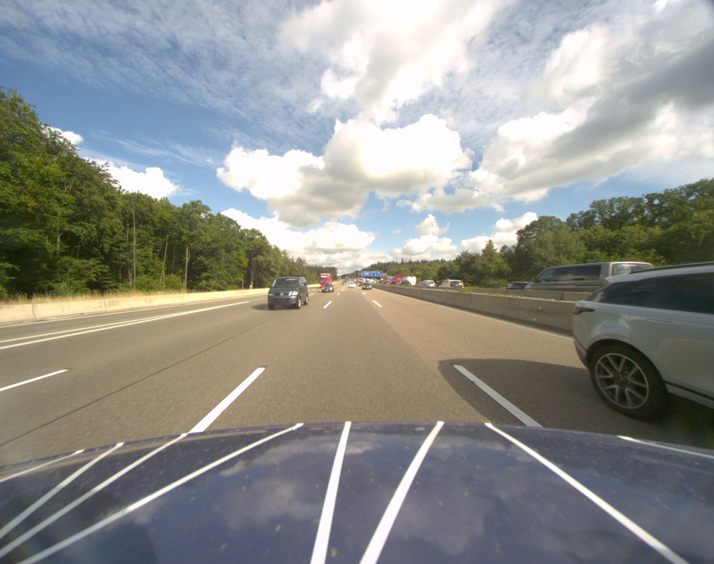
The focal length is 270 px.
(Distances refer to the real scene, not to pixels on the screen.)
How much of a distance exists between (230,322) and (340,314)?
5154mm

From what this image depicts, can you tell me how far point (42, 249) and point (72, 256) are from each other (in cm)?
1059

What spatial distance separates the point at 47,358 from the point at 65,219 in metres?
41.5

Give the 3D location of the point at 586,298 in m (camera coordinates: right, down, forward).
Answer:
(3.01, 0.23, 3.69)

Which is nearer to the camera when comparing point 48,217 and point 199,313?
point 199,313

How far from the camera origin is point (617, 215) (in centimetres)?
7701

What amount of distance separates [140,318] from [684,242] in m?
62.7

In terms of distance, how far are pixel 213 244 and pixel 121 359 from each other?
7765cm

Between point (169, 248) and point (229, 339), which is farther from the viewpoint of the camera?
point (169, 248)

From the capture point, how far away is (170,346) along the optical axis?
7.34 meters

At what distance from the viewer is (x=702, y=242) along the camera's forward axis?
40.7m

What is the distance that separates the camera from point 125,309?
690 inches

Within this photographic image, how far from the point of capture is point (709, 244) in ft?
123

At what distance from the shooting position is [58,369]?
5.48m

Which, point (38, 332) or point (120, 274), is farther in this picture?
point (120, 274)

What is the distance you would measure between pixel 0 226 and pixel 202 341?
41.7 metres

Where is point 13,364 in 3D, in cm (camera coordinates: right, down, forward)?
(-782, 186, 591)

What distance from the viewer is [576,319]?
11.6ft

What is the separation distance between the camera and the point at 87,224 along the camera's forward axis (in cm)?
4038

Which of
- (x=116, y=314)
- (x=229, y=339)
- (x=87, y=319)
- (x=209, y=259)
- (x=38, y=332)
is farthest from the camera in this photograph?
(x=209, y=259)

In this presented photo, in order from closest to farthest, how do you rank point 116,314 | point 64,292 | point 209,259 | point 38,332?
point 38,332 → point 116,314 → point 64,292 → point 209,259

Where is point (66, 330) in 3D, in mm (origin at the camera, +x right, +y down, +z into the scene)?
(-11668, 1962, 10511)

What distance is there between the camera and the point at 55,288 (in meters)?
40.7
